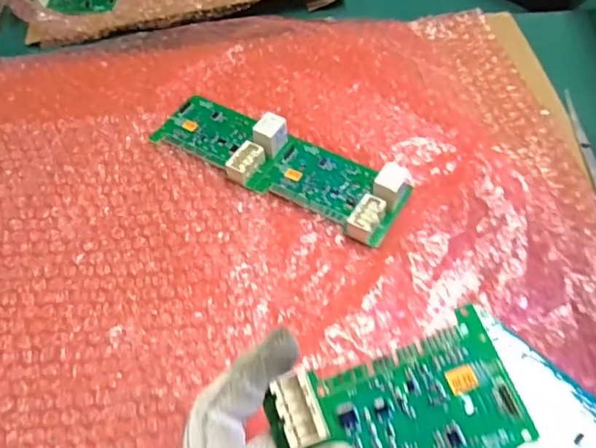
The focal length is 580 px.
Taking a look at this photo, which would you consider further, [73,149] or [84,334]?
[73,149]

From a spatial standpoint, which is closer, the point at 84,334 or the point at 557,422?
the point at 557,422

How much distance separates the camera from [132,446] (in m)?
0.308

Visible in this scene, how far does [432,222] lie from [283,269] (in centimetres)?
10.3

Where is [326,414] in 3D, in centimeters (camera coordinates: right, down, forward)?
(1.2, 7.9, 24.1)

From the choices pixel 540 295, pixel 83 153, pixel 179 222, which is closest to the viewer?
pixel 540 295

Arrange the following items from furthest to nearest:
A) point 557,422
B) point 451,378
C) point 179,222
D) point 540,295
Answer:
point 179,222 → point 540,295 → point 557,422 → point 451,378

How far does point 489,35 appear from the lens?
1.686 ft

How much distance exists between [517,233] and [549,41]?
0.268 meters

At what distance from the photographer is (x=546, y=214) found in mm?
381

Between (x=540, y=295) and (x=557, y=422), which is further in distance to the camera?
(x=540, y=295)

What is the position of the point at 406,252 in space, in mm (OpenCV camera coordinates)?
(69, 18, 368)

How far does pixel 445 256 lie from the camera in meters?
0.370

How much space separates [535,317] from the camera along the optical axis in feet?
1.131

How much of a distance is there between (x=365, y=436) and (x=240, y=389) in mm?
55

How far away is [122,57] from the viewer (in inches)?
20.70

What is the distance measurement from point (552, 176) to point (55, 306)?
1.149 ft

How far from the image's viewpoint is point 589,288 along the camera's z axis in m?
0.351

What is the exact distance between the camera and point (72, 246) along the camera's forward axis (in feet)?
1.309

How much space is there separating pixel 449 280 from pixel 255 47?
0.899 feet

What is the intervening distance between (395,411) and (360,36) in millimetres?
344

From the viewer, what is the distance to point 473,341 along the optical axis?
24.3 centimetres

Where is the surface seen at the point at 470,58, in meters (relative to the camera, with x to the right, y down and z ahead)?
(0.148, -0.143, 0.500)
